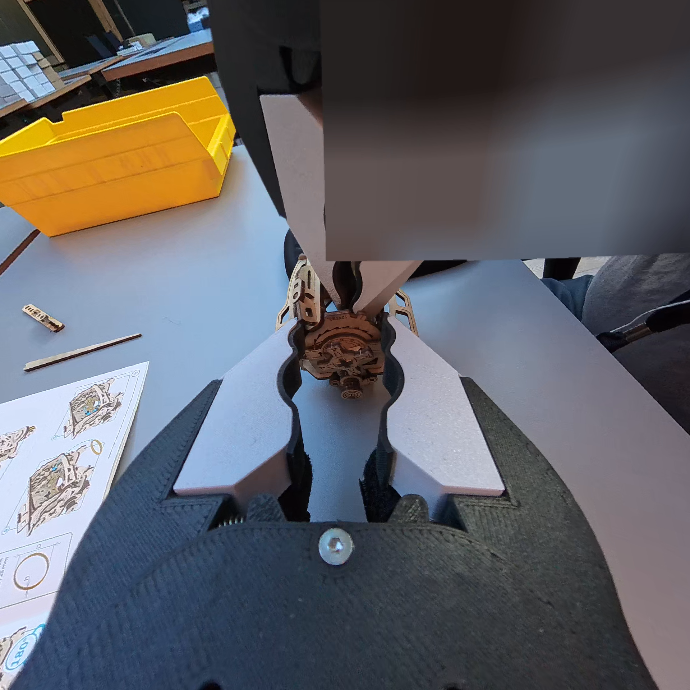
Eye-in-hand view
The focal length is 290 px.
- Say the depth of the yellow bin at x=112, y=156. Round it.
- 0.35 meters
- Say the depth of the wooden model at x=341, y=351. Round it.
- 0.14 meters
- Say the depth of the thin wooden strip at x=82, y=351. Round it.
- 0.26 meters
